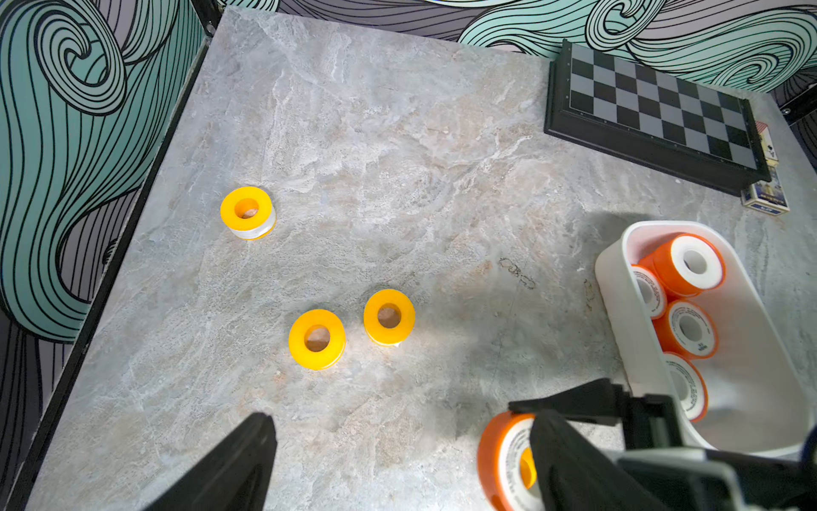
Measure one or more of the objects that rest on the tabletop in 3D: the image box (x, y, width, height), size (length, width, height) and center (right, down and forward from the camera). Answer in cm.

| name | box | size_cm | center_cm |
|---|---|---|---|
| yellow tape roll | [363, 289, 52, 57] | [5.5, 5.4, 2.4] | [-2.3, 7.1, 33.8] |
| yellow tape roll | [220, 187, 57, 53] | [6.0, 5.8, 2.7] | [-20.3, -4.8, 36.5] |

